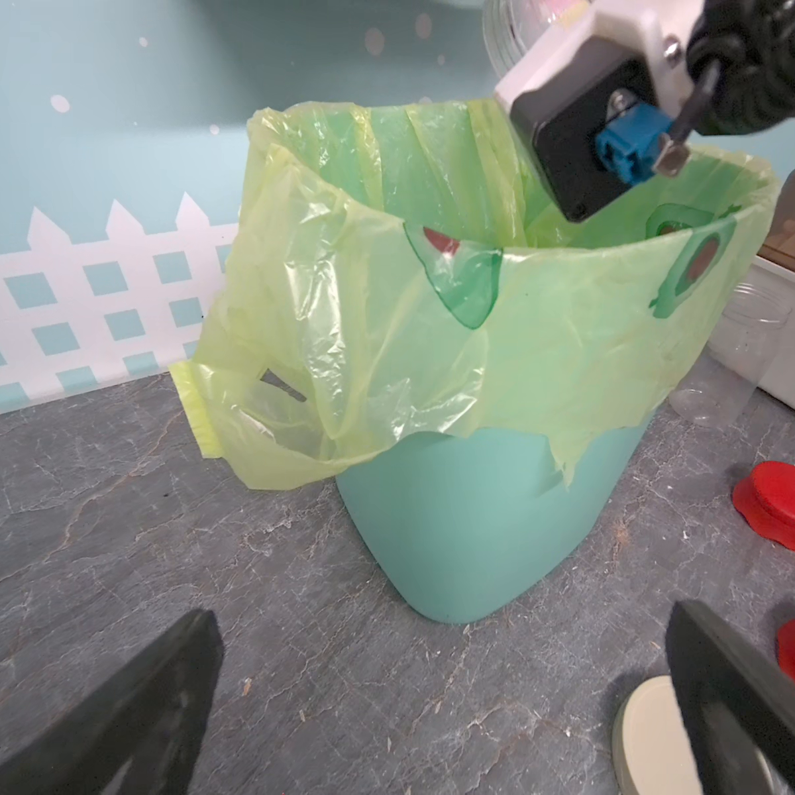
The left-right offset of the bin located at (x=458, y=524) with respect to the end effector is 0.9 cm to the right.
The gripper's remaining advance to be level with the bin located at (x=458, y=524) is 10.0 cm.
